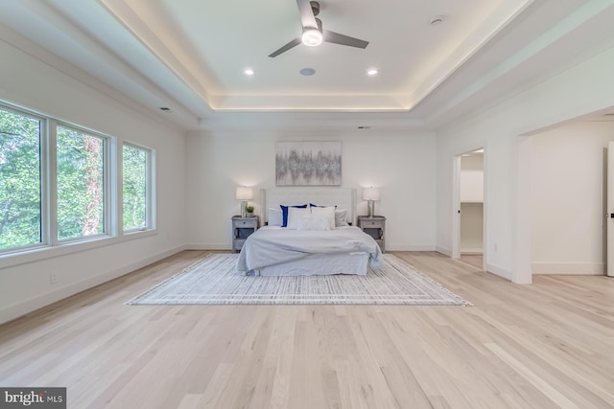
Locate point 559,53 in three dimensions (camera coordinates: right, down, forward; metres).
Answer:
(2.41, -1.44, 2.64)

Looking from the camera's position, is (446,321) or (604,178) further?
(604,178)

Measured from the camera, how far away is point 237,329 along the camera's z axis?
92.2 inches

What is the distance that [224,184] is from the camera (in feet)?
19.9

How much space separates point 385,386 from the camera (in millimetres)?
1624

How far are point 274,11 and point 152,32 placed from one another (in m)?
1.34

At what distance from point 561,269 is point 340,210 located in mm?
3572

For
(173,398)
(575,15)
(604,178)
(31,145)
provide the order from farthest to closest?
(604,178) > (31,145) > (575,15) > (173,398)

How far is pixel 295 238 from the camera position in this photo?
13.1 ft

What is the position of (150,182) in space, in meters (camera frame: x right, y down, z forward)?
(-2.75, -0.39, 4.88)

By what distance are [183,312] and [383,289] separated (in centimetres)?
220

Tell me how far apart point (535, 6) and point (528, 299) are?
2.80 m

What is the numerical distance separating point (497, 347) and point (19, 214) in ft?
14.3

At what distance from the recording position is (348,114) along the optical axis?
5.04 metres

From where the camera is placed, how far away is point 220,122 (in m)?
5.40

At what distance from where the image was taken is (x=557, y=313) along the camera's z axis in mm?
2643

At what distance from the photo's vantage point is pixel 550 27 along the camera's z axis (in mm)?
2445

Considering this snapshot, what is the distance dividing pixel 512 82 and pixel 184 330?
14.6 feet

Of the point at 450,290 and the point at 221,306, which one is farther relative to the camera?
the point at 450,290

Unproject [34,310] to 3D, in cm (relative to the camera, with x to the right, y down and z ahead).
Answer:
(-263, 103, 268)

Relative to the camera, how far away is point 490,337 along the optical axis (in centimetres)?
219

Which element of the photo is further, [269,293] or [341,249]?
[341,249]

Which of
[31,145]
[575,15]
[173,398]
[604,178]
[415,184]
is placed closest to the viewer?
[173,398]
